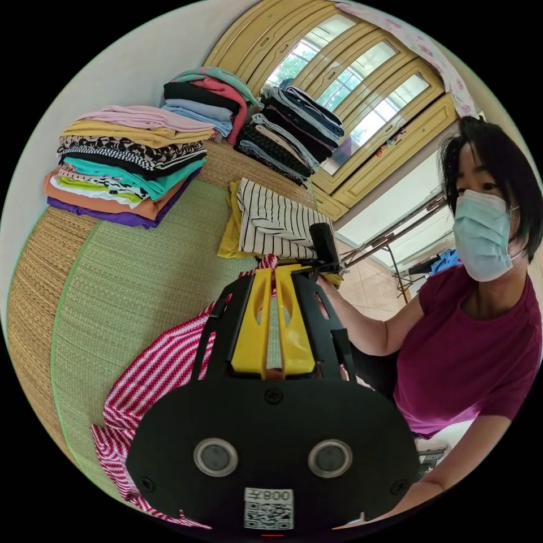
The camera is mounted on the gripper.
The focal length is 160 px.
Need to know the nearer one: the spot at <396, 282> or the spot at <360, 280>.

The spot at <360, 280>.

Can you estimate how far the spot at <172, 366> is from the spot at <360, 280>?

2852 millimetres.

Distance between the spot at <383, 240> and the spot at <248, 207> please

1605 millimetres.

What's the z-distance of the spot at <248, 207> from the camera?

556 millimetres.

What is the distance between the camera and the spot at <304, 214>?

751 millimetres.

